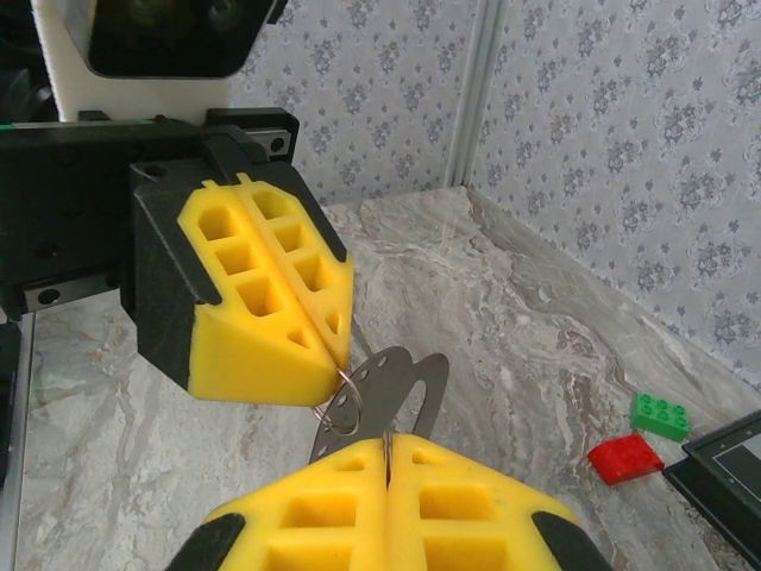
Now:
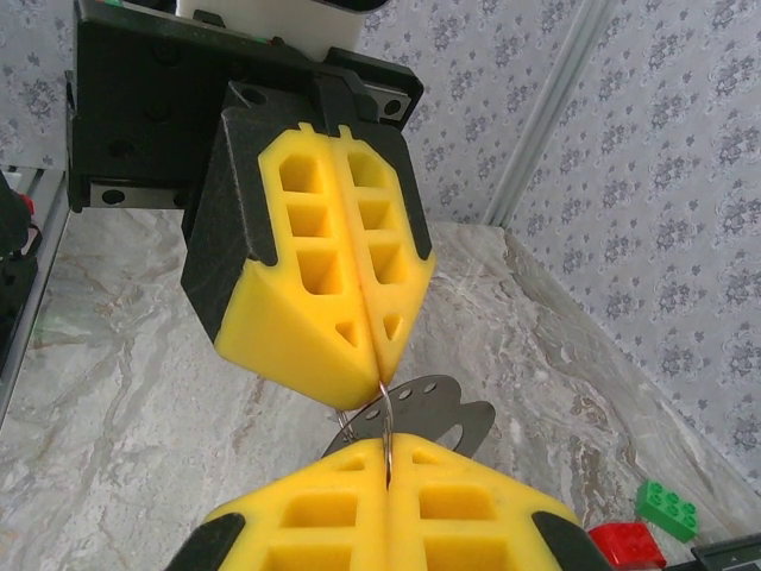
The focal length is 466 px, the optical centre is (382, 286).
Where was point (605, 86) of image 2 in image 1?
[529, 25]
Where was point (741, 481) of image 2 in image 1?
[728, 373]
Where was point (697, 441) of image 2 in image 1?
[681, 347]
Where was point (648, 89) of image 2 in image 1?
[569, 19]
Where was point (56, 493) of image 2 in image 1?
[86, 533]
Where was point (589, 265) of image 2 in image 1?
[552, 203]
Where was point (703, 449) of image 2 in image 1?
[687, 352]
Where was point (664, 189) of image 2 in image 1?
[604, 114]
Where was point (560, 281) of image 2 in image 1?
[529, 224]
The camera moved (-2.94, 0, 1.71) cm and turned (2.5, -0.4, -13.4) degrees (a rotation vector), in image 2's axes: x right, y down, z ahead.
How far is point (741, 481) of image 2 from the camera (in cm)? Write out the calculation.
In image 1: (728, 373)
Lens distortion: small
Corrected for the turn = (728, 373) rotated by (-2.5, 0.4, 13.4) degrees = (705, 475)
Shift in x = 705 - 741 = -36 px
Pixels from centre = 705 - 382 = 323 px
Depth = (focal length × move right - pixels from centre × move ahead) / shift = (466 × (-2.94) - 323 × 1.71) / (-36) = (-1370.04 - 552.33) / (-36) = -1922.37 / (-36) = 53.4 cm
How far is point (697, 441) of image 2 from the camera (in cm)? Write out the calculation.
In image 1: (681, 347)
Lens distortion: small
Corrected for the turn = (681, 347) rotated by (-2.5, 0.4, 13.4) degrees = (664, 437)
Shift in x = 664 - 697 = -33 px
Pixels from centre = 664 - 382 = 282 px
Depth = (focal length × move right - pixels from centre × move ahead) / shift = (466 × (-2.94) - 282 × 1.71) / (-33) = (-1370.04 - 482.22) / (-33) = -1852.26 / (-33) = 56.1 cm
